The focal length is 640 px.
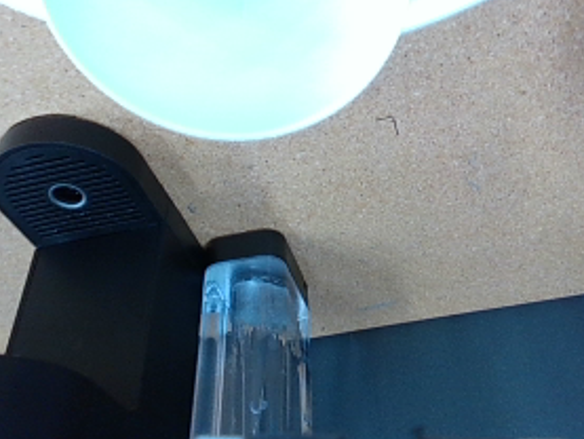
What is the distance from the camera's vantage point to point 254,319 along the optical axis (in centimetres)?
56.5

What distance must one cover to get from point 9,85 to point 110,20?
356 mm

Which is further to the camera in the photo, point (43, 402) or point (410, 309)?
point (410, 309)

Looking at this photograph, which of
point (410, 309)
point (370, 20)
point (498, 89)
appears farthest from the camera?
point (410, 309)

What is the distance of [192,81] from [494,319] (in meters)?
0.611

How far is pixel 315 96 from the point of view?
15.0 cm

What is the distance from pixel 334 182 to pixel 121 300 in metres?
0.197

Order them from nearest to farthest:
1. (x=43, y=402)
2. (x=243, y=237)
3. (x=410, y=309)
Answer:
(x=43, y=402), (x=243, y=237), (x=410, y=309)

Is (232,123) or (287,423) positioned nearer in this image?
(232,123)

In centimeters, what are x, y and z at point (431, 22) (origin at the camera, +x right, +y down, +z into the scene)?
(4.5, -6.4, 20.8)

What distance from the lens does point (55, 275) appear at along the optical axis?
0.531 m

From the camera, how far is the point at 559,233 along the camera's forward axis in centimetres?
60.3

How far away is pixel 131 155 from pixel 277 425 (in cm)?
24.2

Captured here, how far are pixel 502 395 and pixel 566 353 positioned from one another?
7.9cm

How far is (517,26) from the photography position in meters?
0.429

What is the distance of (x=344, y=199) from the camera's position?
0.562 metres

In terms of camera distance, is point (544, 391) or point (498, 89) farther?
point (544, 391)

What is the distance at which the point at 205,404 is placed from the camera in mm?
526

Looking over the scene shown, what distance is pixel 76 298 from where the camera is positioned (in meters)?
0.510

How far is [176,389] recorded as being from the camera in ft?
1.630

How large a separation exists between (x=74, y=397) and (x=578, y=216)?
45.0cm

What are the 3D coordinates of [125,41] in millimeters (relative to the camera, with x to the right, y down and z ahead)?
(-39, -41, 151)

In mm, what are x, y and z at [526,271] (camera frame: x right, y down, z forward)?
(237, 52, 650)
